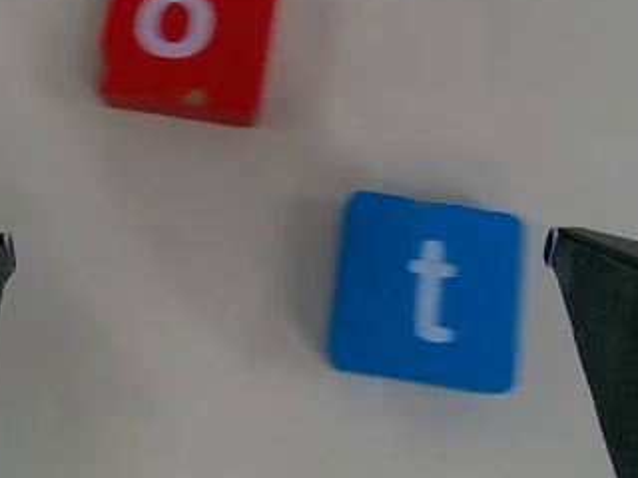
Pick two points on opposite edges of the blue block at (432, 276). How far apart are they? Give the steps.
Real size ~ 3.6 cm
Endpoints: (419, 382), (441, 204)
Size in pixels = sqrt((441 - 419)**2 + (382 - 204)**2) = 179 px
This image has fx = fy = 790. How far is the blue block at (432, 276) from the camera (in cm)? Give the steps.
Depth = focal length * real size / size in pixels = 790 * 3.6 / 179 = 15.9 cm
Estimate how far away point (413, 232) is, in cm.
16.1
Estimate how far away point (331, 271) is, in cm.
17.8
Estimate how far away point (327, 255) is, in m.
0.18
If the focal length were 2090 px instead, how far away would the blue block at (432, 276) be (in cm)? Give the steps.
Depth = focal length * real size / size in pixels = 2090 * 3.6 / 179 = 42.0 cm
